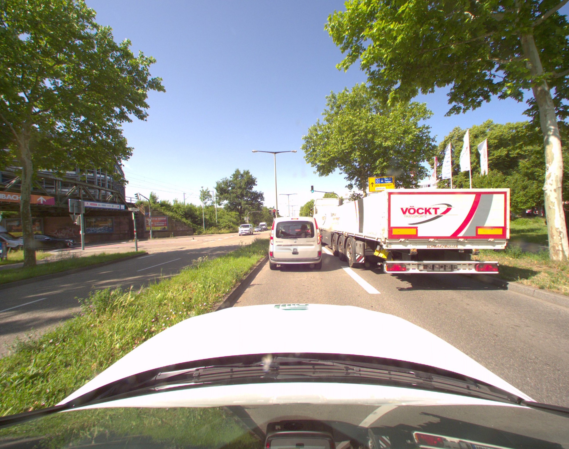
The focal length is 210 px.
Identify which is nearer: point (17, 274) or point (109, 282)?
point (109, 282)

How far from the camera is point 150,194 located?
1689 inches

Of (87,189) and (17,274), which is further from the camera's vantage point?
(87,189)

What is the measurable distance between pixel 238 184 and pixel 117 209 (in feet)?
127

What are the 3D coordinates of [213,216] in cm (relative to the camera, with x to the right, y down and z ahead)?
(-2091, -190, 5946)

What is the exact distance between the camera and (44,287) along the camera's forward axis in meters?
6.64

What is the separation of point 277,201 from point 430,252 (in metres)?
20.6

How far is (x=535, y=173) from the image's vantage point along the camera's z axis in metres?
17.7

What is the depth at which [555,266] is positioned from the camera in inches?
210

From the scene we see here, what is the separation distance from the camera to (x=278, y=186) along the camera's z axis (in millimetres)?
25782

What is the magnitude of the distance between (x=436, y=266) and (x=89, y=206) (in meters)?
41.7

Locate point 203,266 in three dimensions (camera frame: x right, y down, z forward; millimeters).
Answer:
(-2569, 1304, 6420)

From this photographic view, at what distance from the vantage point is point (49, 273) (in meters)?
8.22

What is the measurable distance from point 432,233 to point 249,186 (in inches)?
2922

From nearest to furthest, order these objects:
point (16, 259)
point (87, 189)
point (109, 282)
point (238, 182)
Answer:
point (109, 282)
point (16, 259)
point (87, 189)
point (238, 182)

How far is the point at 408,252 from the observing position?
7.00 metres

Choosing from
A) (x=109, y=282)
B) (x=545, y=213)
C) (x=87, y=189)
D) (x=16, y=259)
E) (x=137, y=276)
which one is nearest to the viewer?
(x=545, y=213)

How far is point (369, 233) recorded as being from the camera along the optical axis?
5.40 metres

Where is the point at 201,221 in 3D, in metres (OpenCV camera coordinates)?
(-19.54, -0.41, 47.85)

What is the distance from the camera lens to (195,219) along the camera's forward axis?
154 feet

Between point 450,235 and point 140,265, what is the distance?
11.7 m

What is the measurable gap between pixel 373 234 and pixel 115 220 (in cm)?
4570

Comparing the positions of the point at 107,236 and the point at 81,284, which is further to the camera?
the point at 107,236
